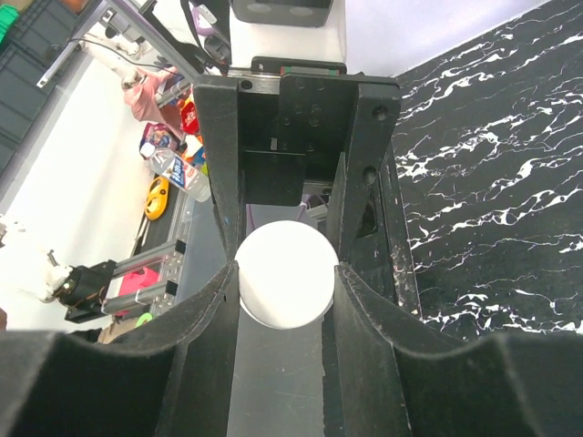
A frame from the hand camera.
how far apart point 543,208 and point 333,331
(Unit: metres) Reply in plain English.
Estimated: 0.331 meters.

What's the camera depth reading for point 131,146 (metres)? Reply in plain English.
That's 2.798 meters.

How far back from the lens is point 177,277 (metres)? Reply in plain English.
Around 0.850 meters.

